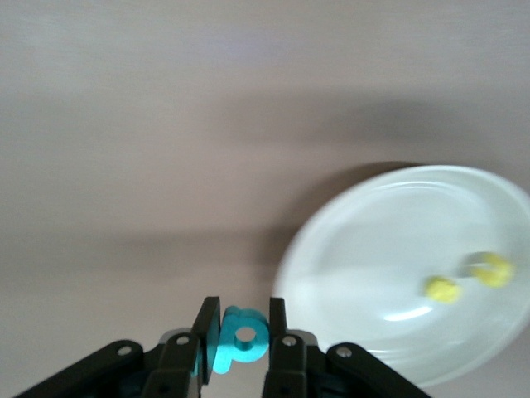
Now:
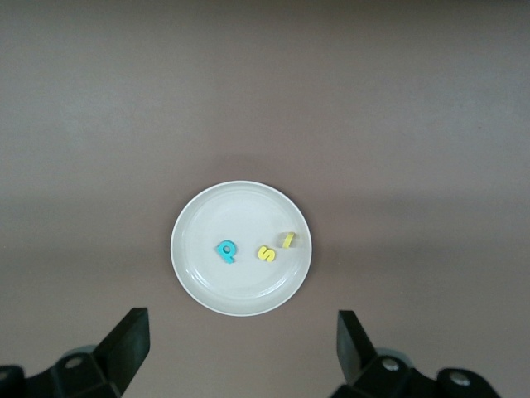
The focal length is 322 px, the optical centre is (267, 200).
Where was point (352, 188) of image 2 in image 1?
out of view
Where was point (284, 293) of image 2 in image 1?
[465, 352]
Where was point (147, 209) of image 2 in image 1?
[222, 215]
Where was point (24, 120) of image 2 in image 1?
out of view
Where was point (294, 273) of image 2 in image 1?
[487, 320]
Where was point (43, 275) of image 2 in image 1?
[30, 330]
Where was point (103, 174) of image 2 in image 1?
[126, 146]
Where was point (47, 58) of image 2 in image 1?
out of view
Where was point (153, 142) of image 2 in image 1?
[236, 73]
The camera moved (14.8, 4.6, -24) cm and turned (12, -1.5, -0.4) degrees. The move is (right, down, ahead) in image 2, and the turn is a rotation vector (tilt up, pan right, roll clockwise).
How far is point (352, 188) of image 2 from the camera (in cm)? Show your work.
Same point in image 1: out of view, so can't triangulate
Depth by eye ≈ 46.4 cm
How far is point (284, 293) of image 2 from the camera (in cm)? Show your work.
Same point in image 1: (465, 352)
Lens distortion: small
Without the rotation = (465, 352) rotated by (-12, 1.5, 0.4) degrees = (504, 451)
Disparity in x = 504 − 284 = 220 px
Pixels from centre = 504 − 267 = 237 px
Depth = (focal length × move right − pixels from centre × move ahead) / disparity = (322 × 14.8 − 237 × (-24)) / 220 = (4765.6 − (-5688)) / 220 = 10453.6 / 220 = 47.5 cm
